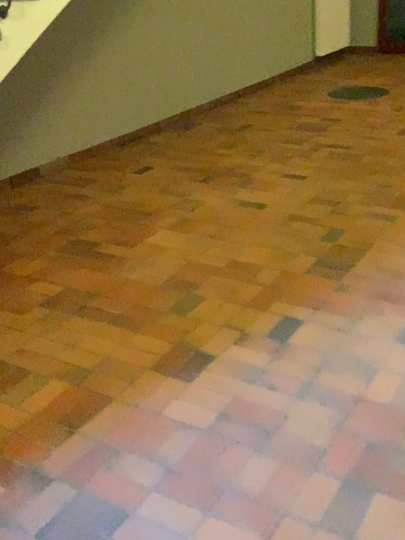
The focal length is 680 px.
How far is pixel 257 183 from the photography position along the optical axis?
4.67 m

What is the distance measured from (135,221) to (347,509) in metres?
2.55

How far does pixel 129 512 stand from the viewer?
2.10 metres

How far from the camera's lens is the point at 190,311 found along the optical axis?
3.18 meters

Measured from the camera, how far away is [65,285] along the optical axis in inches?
138

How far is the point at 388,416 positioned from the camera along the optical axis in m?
2.40

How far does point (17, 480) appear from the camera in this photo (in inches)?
88.8

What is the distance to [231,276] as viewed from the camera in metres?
3.46

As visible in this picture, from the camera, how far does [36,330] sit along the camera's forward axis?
312cm

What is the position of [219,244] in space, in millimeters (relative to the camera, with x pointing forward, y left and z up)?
(3826, -94, 146)

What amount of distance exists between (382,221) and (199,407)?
191 cm

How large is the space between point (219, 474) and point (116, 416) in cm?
49

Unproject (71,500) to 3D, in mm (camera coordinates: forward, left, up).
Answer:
(2163, 397, -700)

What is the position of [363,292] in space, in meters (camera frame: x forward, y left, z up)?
(3.21, -0.76, -0.10)

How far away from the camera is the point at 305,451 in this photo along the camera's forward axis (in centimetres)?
227
